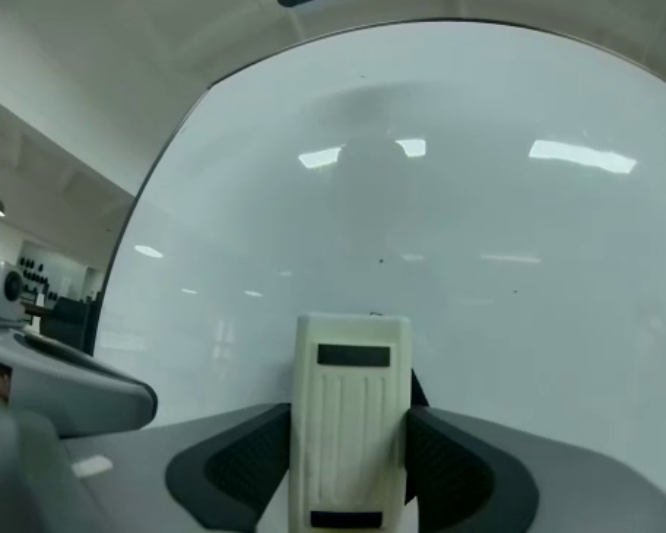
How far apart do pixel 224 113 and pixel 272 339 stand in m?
0.407

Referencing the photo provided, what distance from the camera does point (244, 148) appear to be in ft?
0.866

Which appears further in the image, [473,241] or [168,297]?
[168,297]

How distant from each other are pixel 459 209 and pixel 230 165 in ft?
0.857

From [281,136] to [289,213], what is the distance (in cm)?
12.1

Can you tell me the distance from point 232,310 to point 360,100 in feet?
0.860

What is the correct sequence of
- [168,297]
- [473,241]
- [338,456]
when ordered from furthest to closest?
[168,297], [473,241], [338,456]

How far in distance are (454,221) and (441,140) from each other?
0.292ft

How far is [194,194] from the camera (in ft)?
0.874

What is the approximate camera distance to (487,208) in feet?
0.488

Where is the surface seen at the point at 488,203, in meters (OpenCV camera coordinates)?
(0.120, -0.053, 0.150)

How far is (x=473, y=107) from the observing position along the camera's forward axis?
18.9cm

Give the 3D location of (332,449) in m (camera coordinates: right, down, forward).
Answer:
(-0.001, 0.080, 0.077)

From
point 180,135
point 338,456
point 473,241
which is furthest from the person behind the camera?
point 180,135

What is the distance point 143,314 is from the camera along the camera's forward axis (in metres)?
0.225

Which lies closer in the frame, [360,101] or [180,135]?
[360,101]

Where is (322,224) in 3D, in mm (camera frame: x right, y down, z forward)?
(-9, -35, 180)

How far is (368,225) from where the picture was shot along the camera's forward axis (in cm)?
16.9

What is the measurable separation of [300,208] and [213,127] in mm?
293

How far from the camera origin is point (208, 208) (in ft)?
0.796

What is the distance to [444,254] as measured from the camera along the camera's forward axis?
14.6cm

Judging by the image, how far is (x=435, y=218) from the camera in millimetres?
157
